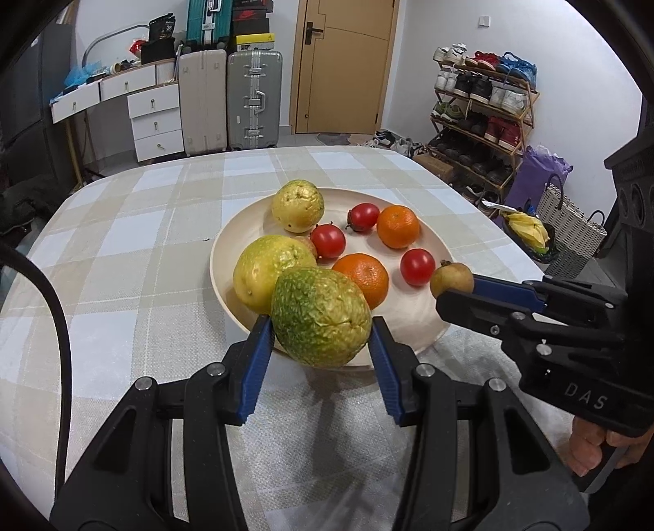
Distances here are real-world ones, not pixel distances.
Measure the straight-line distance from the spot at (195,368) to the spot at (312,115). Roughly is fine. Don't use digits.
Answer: Two hundred thirty centimetres
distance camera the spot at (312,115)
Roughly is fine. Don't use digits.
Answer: Two hundred one centimetres
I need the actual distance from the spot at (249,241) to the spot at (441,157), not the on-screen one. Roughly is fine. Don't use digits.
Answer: One hundred sixty-three centimetres
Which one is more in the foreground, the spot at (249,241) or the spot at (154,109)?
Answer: The spot at (249,241)
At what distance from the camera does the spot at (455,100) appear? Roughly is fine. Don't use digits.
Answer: One hundred thirty-one centimetres
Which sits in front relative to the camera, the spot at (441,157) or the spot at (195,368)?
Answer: The spot at (195,368)
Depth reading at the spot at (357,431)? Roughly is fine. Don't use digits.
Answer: Twelve centimetres
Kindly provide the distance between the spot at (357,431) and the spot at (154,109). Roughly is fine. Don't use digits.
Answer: One hundred seventy-four centimetres
